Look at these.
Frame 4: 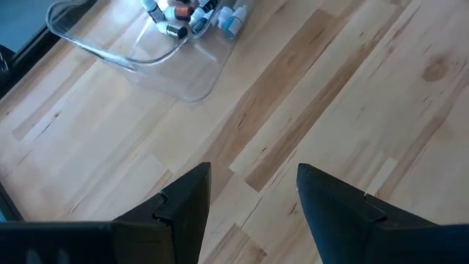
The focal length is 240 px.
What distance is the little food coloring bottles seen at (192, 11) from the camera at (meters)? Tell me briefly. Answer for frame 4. Roughly 0.334 m from the viewpoint.
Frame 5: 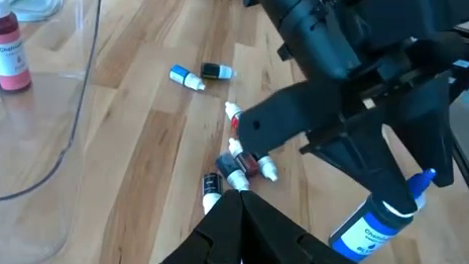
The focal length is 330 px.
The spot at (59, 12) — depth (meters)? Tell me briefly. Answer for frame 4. 0.384 m or so.
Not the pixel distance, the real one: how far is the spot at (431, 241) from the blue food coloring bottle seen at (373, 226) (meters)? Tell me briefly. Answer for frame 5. approx 0.137 m
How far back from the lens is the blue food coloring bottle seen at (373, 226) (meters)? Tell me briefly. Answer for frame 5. The depth is 0.262 m.
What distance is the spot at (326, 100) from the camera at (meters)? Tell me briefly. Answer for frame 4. Maybe 0.270 m.
